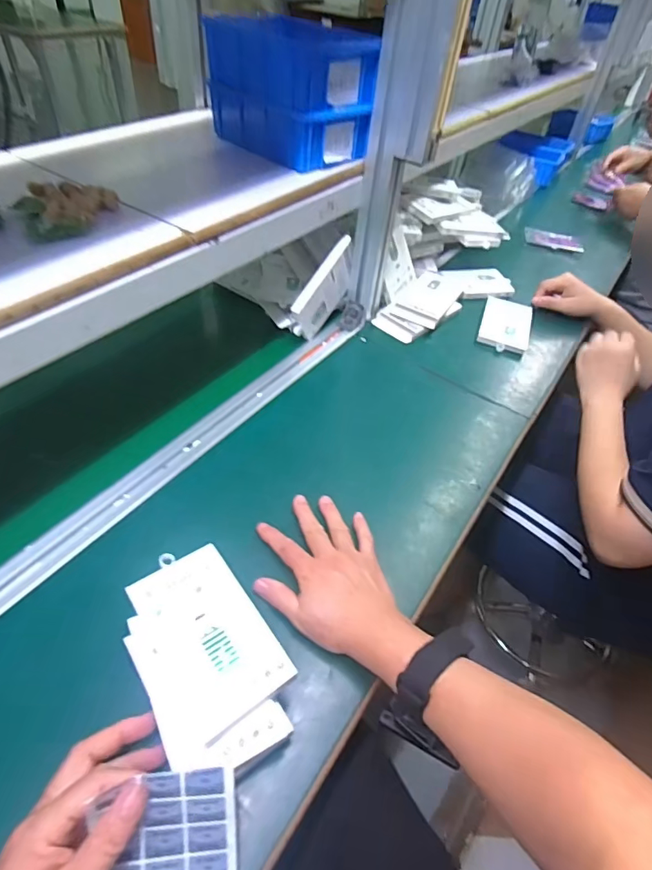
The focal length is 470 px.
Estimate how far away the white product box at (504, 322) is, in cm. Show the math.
Endpoints: (480, 321), (530, 334)
Actual size ≈ 8.6 cm
Size in the image = √((530 − 480)² + (334 − 321)²) = 52 px
Distance from the camera = focal length × actual size ÷ size in the image = 470 × 8.6 ÷ 52 = 77.7 cm
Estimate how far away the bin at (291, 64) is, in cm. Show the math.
Endpoints: (206, 47), (376, 79)
Actual size ≈ 20.9 cm
Size in the image = √((376 − 206)² + (79 − 47)²) = 173 px
Distance from the camera = focal length × actual size ÷ size in the image = 470 × 20.9 ÷ 173 = 56.8 cm
